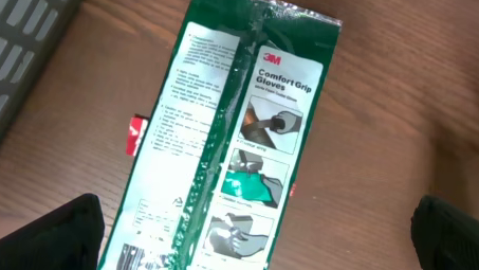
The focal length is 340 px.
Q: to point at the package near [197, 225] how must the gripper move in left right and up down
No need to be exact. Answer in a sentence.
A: Lining up the fingers on the package near [197, 225] means moving them 48 mm to the left and 152 mm down.
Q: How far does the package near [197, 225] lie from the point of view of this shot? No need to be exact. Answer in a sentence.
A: Looking through the camera, the package near [197, 225] is about 285 mm away.
